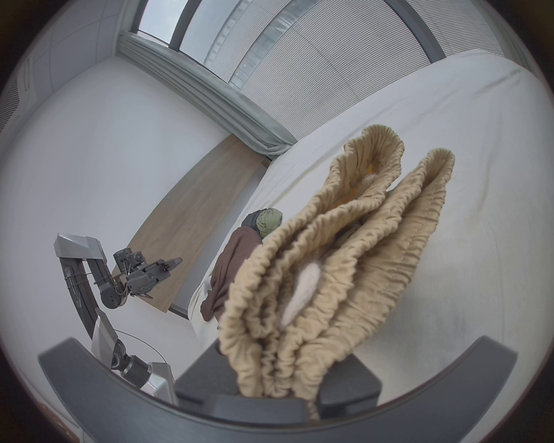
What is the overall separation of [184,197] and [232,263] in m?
0.669

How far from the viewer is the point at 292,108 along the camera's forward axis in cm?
105.0

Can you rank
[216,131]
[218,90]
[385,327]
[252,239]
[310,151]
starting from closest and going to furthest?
[385,327], [252,239], [310,151], [218,90], [216,131]

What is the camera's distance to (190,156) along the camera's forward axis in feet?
3.305

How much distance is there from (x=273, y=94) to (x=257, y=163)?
625 mm

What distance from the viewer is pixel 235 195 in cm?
110.9

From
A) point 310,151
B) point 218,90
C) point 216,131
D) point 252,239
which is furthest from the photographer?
point 216,131

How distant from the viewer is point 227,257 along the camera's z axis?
1.764 ft

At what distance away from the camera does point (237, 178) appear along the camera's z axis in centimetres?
115.2

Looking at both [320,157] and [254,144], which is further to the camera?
[254,144]

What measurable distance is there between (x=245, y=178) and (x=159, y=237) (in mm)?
779

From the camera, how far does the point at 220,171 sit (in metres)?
1.083

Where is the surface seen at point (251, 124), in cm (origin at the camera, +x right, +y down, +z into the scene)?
(-20.8, -82.0, 110.8)

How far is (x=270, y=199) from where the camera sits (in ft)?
2.408

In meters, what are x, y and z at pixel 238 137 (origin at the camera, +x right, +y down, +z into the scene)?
(-0.329, -0.741, 1.184)

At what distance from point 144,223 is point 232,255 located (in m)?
0.675

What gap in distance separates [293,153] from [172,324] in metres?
1.342

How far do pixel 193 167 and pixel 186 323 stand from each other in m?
1.034

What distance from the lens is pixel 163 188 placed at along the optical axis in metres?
0.854

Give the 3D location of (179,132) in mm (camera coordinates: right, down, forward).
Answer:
(-795, -738, 986)

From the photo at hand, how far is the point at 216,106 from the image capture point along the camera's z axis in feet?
3.331

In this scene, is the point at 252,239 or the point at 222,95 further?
the point at 222,95

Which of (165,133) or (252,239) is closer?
(252,239)
